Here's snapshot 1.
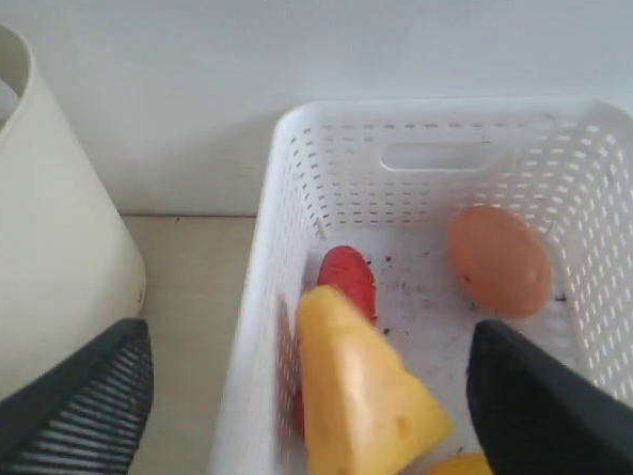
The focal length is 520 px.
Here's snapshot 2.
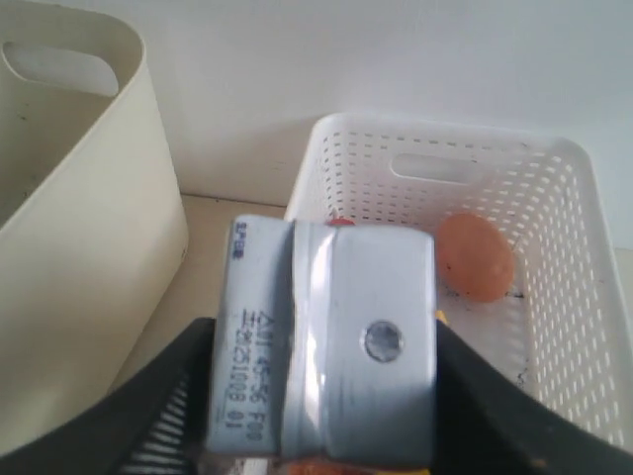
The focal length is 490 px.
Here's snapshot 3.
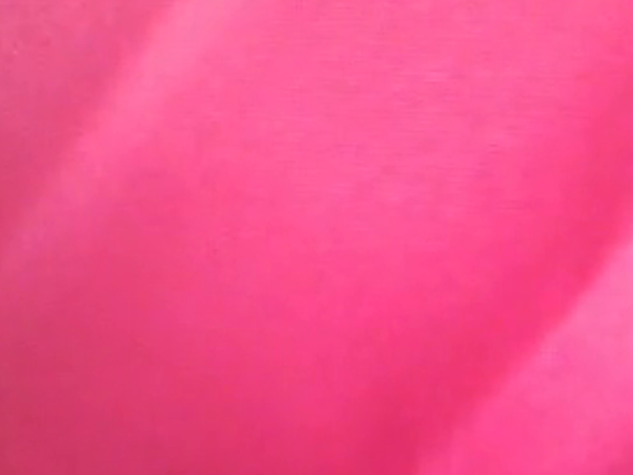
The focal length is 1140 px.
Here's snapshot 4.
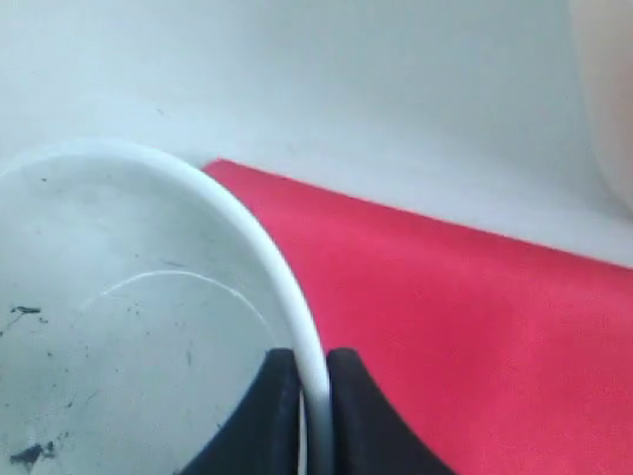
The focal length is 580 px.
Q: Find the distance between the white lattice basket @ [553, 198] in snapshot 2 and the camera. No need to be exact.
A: 0.27 m.
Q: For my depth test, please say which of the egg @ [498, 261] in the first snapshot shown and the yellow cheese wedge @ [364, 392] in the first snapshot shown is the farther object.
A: The egg.
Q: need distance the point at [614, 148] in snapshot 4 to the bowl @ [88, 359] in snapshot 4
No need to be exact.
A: 0.21 m.
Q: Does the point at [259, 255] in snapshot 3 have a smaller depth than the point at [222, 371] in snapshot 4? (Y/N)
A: Y.
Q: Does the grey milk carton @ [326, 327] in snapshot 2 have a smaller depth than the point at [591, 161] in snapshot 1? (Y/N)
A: Y.
